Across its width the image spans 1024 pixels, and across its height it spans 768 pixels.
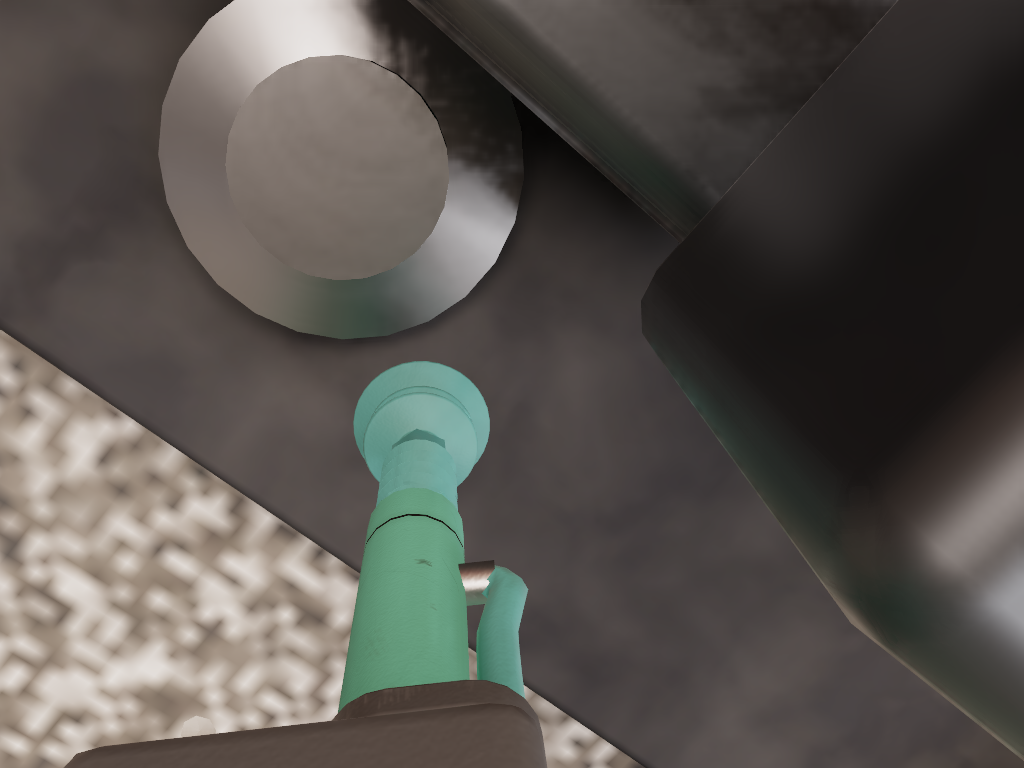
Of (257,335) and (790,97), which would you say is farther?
(257,335)

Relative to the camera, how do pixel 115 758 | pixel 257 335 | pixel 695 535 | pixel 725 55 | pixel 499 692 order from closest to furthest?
1. pixel 115 758
2. pixel 499 692
3. pixel 725 55
4. pixel 257 335
5. pixel 695 535

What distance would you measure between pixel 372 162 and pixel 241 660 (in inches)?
6.74

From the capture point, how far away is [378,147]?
222mm

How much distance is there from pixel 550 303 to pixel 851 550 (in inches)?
6.91

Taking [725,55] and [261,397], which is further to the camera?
[261,397]

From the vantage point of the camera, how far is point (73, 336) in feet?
0.831

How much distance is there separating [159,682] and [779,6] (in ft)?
0.874

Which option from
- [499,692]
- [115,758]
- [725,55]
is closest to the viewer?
[115,758]

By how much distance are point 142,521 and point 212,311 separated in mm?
76

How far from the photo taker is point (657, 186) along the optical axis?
0.179 metres

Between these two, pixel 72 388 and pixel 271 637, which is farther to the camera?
pixel 271 637

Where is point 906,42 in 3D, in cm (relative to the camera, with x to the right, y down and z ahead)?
(6.2, -5.4, 15.0)

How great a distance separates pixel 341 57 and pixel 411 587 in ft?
0.424

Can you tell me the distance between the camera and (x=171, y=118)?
229mm

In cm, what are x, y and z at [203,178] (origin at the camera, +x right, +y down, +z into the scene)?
(-7.6, -5.0, 23.2)

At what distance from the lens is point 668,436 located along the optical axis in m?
0.275

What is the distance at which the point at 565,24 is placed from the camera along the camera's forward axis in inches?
6.53

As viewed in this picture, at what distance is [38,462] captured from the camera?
27.8 cm

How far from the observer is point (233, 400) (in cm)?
26.2

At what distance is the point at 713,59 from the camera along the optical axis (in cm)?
16.9

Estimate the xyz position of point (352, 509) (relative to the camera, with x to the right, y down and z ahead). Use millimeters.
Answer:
(-46, 36, 275)

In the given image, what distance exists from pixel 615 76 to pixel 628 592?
171 mm
